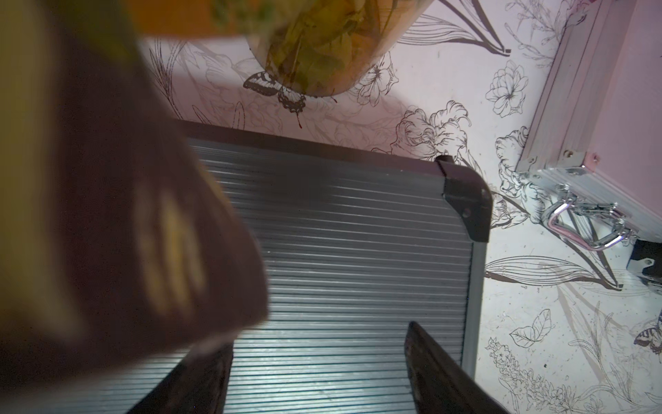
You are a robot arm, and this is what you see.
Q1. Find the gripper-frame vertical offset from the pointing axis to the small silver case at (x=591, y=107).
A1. Up by 6.2 centimetres

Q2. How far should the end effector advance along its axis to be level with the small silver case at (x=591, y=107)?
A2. 19.2 centimetres

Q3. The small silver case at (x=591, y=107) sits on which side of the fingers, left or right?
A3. Right

